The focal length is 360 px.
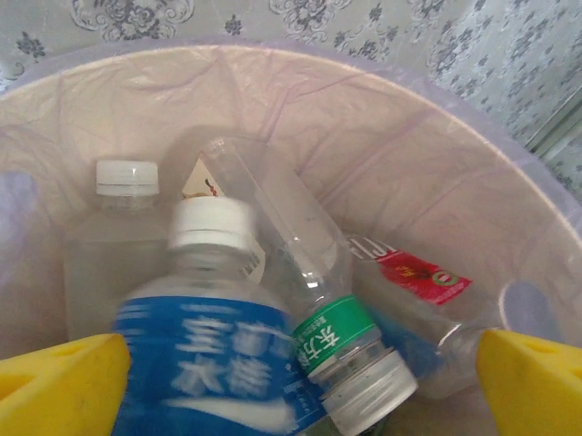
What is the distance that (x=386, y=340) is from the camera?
0.184 metres

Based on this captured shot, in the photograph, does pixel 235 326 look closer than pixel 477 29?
Yes

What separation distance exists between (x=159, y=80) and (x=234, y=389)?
15.1cm

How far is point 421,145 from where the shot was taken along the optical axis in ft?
0.606

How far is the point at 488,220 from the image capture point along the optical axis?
17.7 cm

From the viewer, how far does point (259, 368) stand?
0.393 ft

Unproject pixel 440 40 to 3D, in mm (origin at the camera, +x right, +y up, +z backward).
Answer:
(136, 167, -332)

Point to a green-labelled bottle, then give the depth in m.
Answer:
[338,338], 0.153 m

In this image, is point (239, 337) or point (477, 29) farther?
point (477, 29)

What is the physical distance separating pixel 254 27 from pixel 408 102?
4.95 inches

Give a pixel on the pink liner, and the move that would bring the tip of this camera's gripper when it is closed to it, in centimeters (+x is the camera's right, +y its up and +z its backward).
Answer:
[409,118], offset (5.7, 8.6, -9.0)

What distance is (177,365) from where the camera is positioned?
0.355 feet

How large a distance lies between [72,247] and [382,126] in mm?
172

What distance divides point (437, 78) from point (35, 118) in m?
0.362

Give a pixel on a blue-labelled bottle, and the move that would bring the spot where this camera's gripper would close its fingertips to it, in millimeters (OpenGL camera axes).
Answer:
(205, 363), offset (-29, -10, -17)

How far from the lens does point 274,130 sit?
0.728 feet

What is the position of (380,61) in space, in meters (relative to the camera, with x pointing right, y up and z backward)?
(0.076, 0.141, -0.319)

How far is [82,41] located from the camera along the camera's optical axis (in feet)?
0.658

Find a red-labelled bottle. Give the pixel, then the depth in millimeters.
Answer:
(414, 273), 197 millimeters

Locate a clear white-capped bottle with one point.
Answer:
(123, 232)

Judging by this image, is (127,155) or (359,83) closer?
(359,83)

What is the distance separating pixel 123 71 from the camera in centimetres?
17.1
